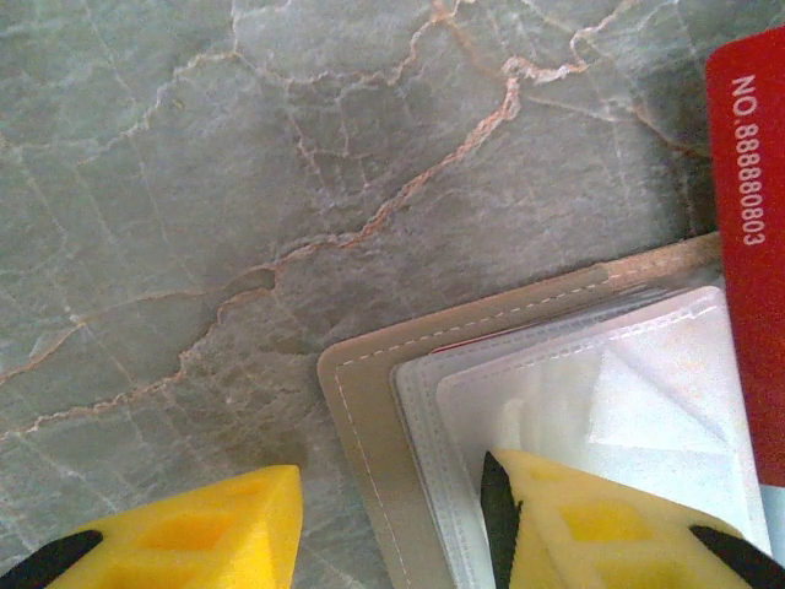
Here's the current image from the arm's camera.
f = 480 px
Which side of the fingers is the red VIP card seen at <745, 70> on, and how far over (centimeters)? 5.4cm to the right.
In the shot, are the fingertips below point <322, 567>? No.
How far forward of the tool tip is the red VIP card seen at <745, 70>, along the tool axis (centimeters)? The red VIP card seen at <745, 70>: 1.3cm.
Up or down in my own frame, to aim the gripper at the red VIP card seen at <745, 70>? You'd move up.
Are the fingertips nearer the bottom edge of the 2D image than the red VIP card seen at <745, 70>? Yes.
